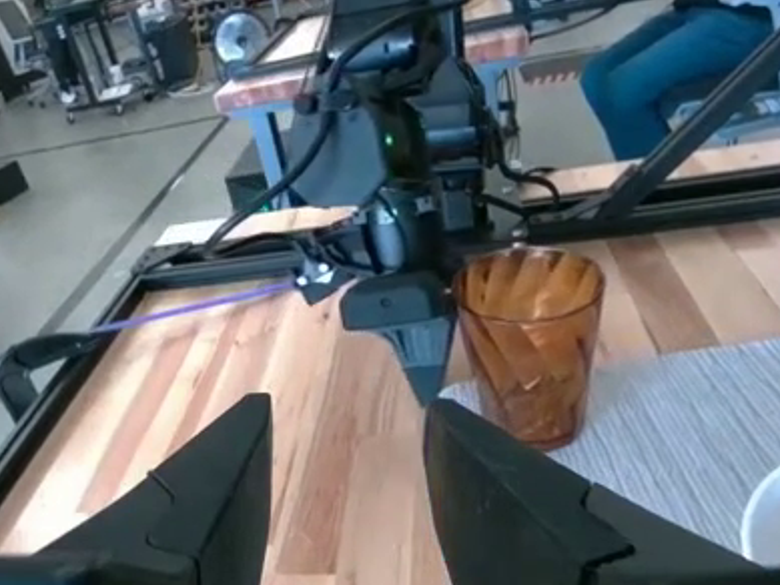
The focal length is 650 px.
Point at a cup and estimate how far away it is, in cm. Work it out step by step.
Position in the image: (528, 343)
Endpoints: (464, 335), (592, 356)
Span in the image = sqrt((592 - 464)^2 + (356 - 335)^2) = 130 px
True span ≈ 8.2 cm
Distance from the camera = focal length * true span / span in the image = 650 * 8.2 / 130 = 41.0 cm
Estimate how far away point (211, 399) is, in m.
0.595
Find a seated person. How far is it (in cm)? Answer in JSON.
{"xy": [698, 53], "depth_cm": 154.8}
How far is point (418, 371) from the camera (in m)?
0.454
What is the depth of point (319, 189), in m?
0.404
